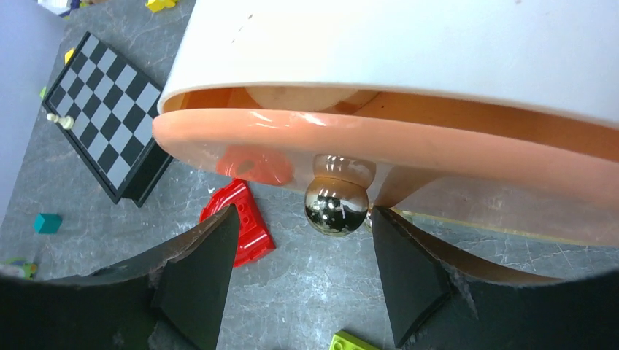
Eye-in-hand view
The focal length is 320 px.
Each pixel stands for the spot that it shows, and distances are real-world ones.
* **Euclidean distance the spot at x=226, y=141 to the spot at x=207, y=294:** 0.050 m
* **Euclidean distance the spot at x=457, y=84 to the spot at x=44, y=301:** 0.078 m
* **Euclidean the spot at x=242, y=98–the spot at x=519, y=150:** 0.080 m
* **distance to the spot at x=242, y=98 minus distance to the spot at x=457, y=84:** 0.043 m
